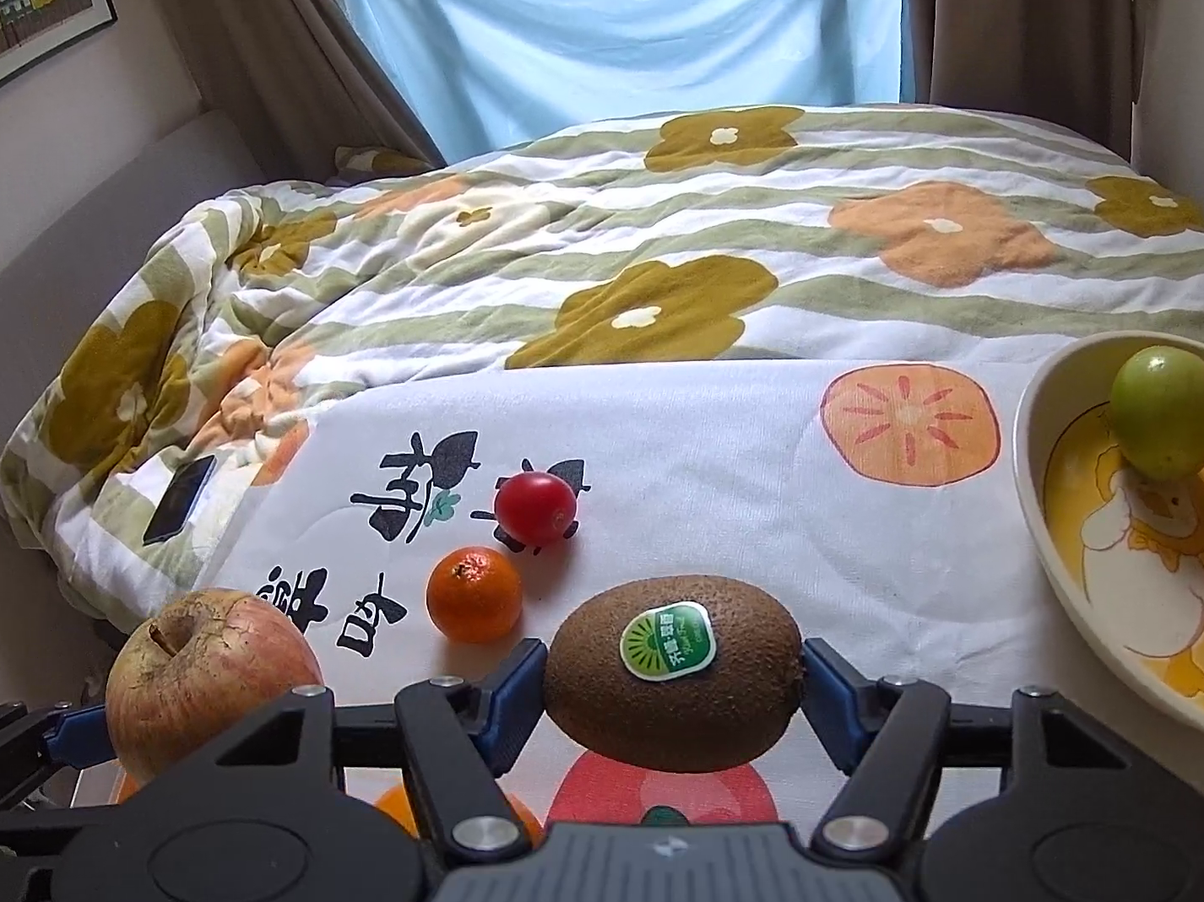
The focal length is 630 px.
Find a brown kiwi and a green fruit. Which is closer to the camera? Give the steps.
Brown kiwi: at (673, 700), depth ≈ 11.3 cm
Green fruit: at (1167, 410), depth ≈ 18.1 cm
Depths: 11.3 < 18.1
Closer: brown kiwi
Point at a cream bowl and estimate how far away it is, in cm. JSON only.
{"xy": [1031, 489], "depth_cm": 18.5}
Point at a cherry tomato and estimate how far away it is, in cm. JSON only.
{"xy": [537, 508], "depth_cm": 24.2}
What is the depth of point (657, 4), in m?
1.069
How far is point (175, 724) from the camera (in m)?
0.108
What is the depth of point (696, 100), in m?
1.245
